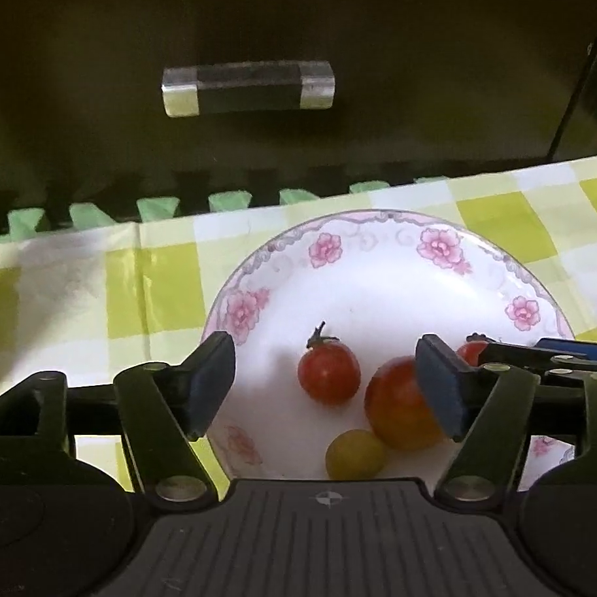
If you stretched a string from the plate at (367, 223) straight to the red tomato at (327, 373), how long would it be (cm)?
8.9cm

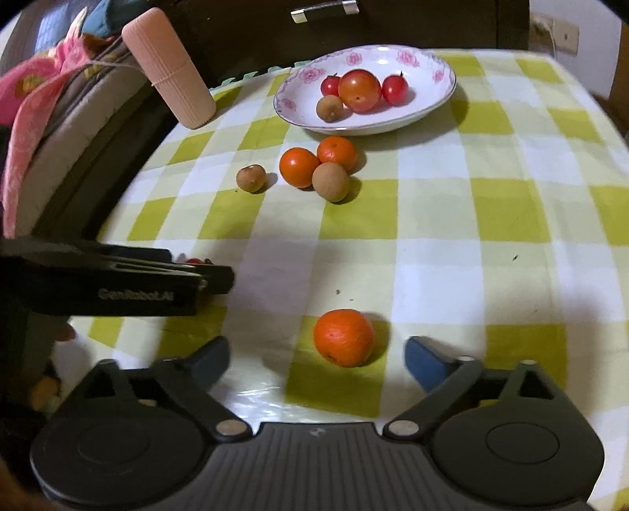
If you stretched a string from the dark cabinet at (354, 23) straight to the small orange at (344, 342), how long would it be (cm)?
39.4cm

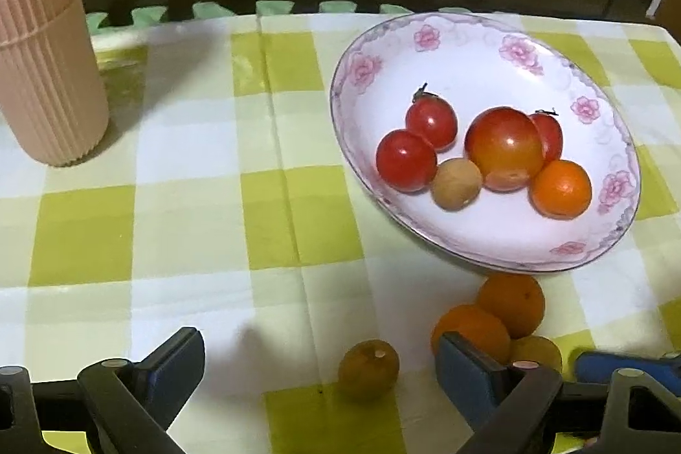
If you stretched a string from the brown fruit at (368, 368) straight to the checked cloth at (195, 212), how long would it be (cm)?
11.4cm

